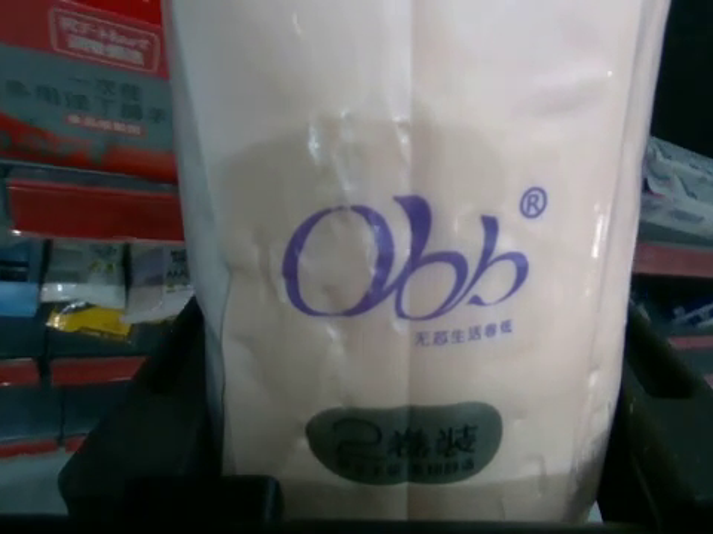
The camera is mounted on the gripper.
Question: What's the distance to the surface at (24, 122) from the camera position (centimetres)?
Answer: Approximately 25.8 centimetres.

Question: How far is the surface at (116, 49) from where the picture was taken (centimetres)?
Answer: Approximately 22.6 centimetres.

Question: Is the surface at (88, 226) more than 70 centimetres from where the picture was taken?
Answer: No.

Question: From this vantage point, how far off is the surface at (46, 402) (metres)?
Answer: Approximately 0.909 metres.

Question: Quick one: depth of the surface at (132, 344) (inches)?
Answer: Approximately 26.0 inches.

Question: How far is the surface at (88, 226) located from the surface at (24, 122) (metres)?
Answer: Approximately 0.073 metres.

